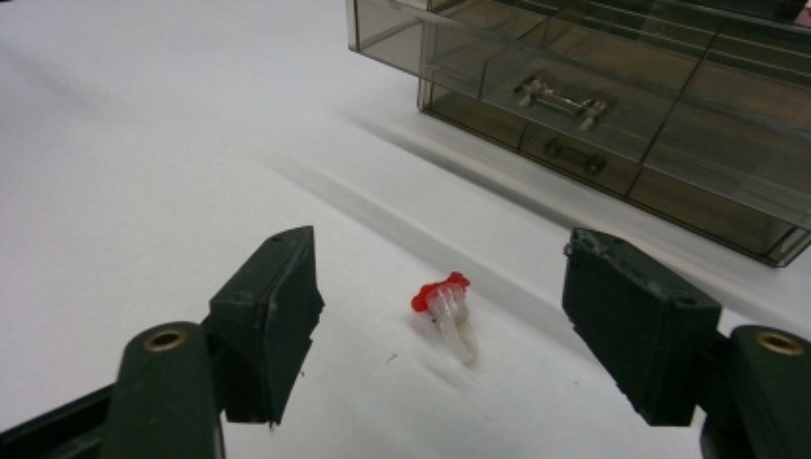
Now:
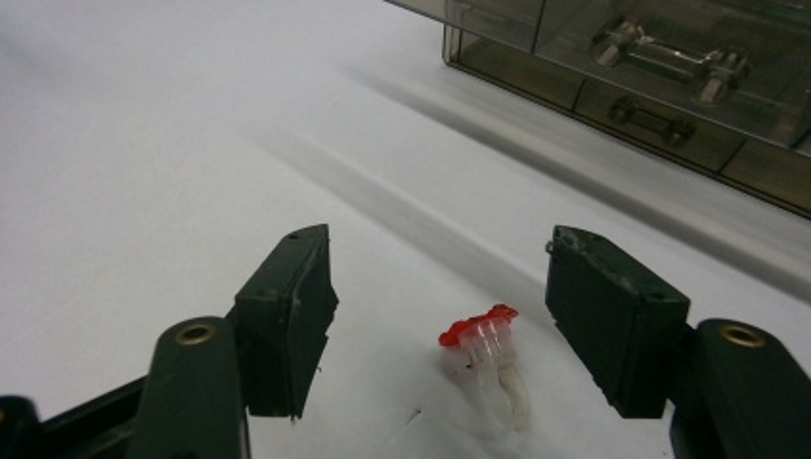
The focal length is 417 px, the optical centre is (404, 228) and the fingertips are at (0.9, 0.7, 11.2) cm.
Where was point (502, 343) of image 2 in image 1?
[457, 303]
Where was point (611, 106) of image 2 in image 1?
[545, 144]
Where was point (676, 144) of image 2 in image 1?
[592, 173]
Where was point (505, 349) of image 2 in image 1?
[460, 307]
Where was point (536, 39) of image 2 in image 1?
[481, 89]
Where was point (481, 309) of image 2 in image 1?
[442, 277]
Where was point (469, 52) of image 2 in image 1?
[439, 102]
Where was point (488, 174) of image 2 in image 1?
[452, 193]
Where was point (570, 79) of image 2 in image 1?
[517, 126]
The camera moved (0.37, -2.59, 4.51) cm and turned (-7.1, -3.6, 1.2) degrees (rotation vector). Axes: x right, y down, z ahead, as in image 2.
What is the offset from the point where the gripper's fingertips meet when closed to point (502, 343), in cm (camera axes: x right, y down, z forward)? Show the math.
Match in image 1: (457, 303)
Lens distortion: small
With the camera's turn undone = (457, 303) rotated by (7.1, 3.6, -1.2) degrees = (484, 250)
Shift in y = 250 − 343 = -93 px
Pixels from centre = 250 − 228 = 22 px
Depth = (focal length × move down − pixels from centre × move ahead) ÷ shift = (417 × (-2.59) − 22 × 4.51) ÷ (-93) = (-1080.03 − 99.22) ÷ (-93) = -1179.25 ÷ (-93) = 12.7 cm
Right of the camera = (x − centre x) × depth ÷ focal length = (502 − 404) × 12.7 ÷ 417 = 3.0 cm
Down from the camera = (y − centre y) × depth ÷ focal length = (343 − 228) × 12.7 ÷ 417 = 3.5 cm
Offset = (right, down, depth) − fingertips = (3.0, 3.5, 12.7) − (0.9, 0.7, 11.2) = (2.1, 2.8, 1.5) cm
Would the fingertips close on that exact spot? no
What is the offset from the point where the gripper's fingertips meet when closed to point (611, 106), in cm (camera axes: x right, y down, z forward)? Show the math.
Match in image 1: (545, 144)
Lens distortion: small
With the camera's turn undone = (545, 144) rotated by (7.1, 3.6, -1.2) degrees = (578, 82)
Shift in x = 578 − 611 = -33 px
Pixels from centre = 578 − 404 = 174 px
Depth = (focal length × move right − pixels from centre × move ahead) ÷ shift = (417 × 0.37 − 174 × 4.51) ÷ (-33) = (154.29 − 784.74) ÷ (-33) = -630.45 ÷ (-33) = 19.1 cm
Right of the camera = (x − centre x) × depth ÷ focal length = (611 − 404) × 19.1 ÷ 417 = 9.5 cm
Down from the camera = (y − centre y) × depth ÷ focal length = (106 − 228) × 19.1 ÷ 417 = -5.6 cm
Offset = (right, down, depth) − fingertips = (9.5, -5.6, 19.1) − (0.9, 0.7, 11.2) = (8.6, -6.3, 7.9) cm
Would the fingertips close on that exact spot? no
